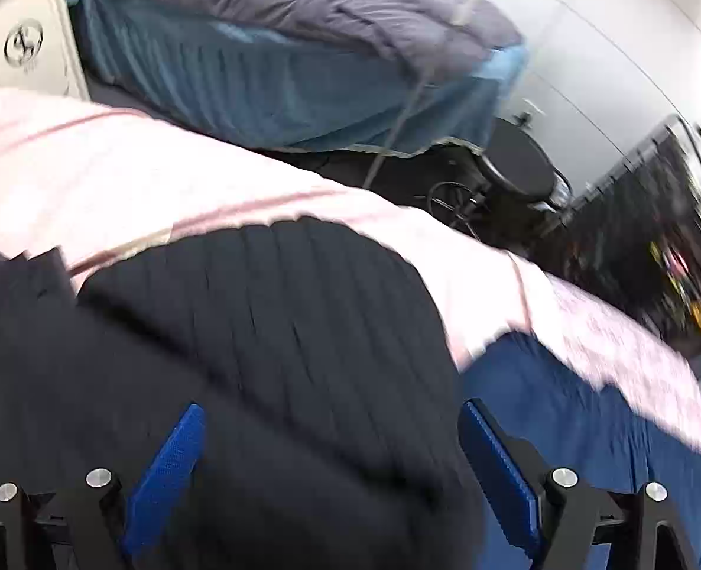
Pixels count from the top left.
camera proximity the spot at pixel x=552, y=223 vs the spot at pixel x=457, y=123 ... the spot at pixel x=457, y=123
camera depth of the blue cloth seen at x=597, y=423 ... 293 mm
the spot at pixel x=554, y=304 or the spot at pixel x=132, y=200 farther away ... the spot at pixel x=554, y=304
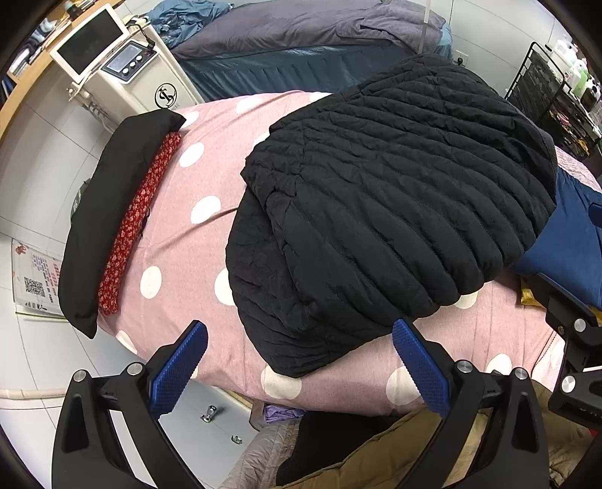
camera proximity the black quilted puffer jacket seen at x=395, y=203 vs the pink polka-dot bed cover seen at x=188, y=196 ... the black quilted puffer jacket
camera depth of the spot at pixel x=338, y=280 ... 154 mm
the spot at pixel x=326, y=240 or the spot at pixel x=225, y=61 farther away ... the spot at pixel x=225, y=61
